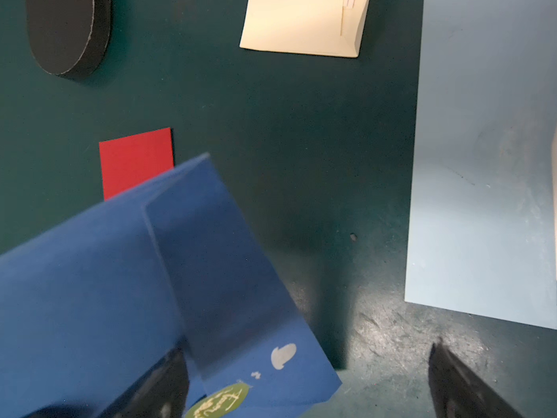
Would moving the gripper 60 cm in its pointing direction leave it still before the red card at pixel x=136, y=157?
No.
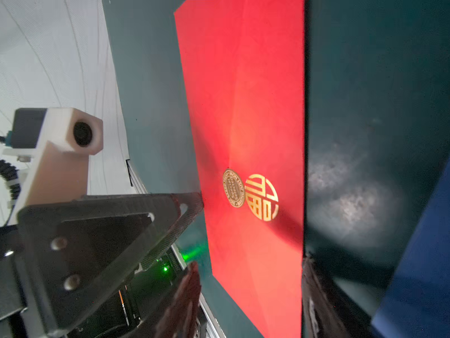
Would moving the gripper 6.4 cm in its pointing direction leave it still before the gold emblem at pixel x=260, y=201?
No.
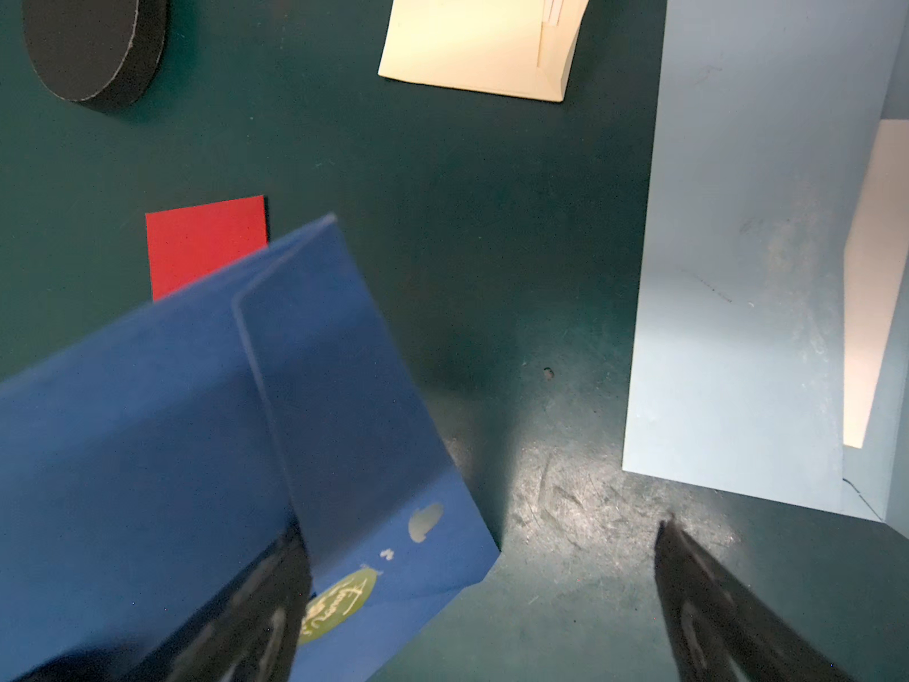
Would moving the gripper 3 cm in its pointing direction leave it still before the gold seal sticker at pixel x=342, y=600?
No.
